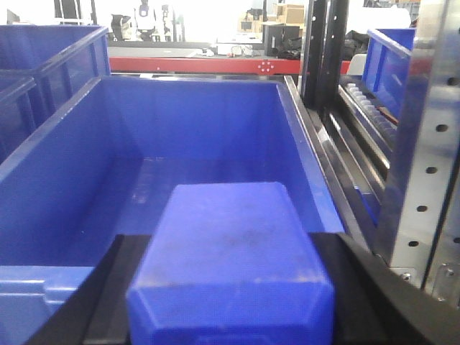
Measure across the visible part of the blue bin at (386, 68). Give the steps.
Real span ~ 22.1 cm
Edge pixels: (381, 101), (392, 29)
Span in pixels = sqrt((392 - 381)**2 + (101 - 29)**2) = 73 px
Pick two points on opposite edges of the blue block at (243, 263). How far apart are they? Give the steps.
Real span ~ 3.6 cm
Edge pixels: (141, 263), (320, 263)
Span in pixels = 320 - 141 = 179 px
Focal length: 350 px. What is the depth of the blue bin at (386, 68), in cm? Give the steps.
Depth = focal length * real span / span in pixels = 350 * 22.1 / 73 = 106.0 cm
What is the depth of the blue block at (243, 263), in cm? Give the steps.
Depth = focal length * real span / span in pixels = 350 * 3.6 / 179 = 7.0 cm
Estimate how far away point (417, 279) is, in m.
0.454
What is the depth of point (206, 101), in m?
0.669
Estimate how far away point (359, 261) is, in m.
0.089
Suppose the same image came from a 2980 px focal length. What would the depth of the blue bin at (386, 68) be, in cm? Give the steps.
Depth = focal length * real span / span in pixels = 2980 * 22.1 / 73 = 902.2 cm
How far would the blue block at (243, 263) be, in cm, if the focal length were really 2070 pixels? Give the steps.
Depth = focal length * real span / span in pixels = 2070 * 3.6 / 179 = 41.6 cm
